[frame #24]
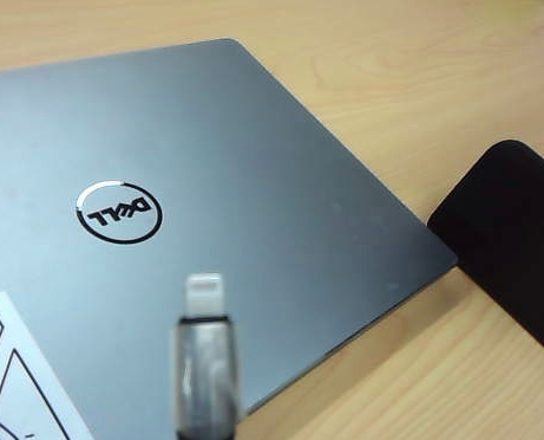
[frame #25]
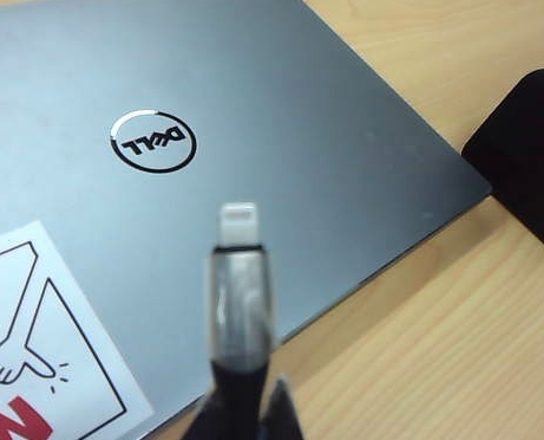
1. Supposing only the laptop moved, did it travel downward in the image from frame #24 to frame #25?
no
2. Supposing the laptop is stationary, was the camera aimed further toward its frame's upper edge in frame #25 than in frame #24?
no
